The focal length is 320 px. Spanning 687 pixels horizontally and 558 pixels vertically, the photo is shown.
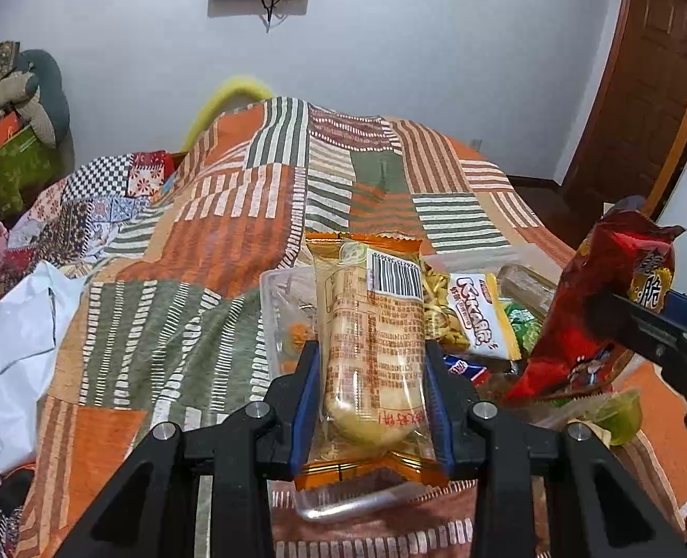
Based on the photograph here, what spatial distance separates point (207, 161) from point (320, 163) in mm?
236

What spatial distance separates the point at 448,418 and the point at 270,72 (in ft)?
4.773

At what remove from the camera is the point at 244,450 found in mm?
64

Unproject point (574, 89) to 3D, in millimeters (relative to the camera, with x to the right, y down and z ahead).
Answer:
(1468, -1229, 1397)

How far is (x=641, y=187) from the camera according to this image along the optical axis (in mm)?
1179

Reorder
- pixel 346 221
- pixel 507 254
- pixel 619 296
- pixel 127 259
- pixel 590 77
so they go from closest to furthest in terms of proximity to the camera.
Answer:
pixel 619 296 < pixel 507 254 < pixel 127 259 < pixel 346 221 < pixel 590 77

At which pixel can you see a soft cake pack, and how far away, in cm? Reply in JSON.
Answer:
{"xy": [372, 348], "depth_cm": 10.2}

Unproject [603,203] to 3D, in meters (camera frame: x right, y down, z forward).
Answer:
(1.639, -0.472, 1.500)

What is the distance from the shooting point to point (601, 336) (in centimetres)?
10.0

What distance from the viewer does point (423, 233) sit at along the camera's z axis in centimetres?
47.2

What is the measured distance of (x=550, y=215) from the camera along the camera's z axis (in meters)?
1.707

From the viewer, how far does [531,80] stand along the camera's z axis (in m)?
1.344

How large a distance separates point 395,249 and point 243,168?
1.376 ft

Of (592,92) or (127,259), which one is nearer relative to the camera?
(127,259)

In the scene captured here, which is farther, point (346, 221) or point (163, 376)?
point (346, 221)

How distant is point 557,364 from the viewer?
11.8 centimetres

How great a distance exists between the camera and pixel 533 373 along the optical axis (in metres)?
0.128

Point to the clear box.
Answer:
(279, 307)

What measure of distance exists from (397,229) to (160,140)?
1.315 m
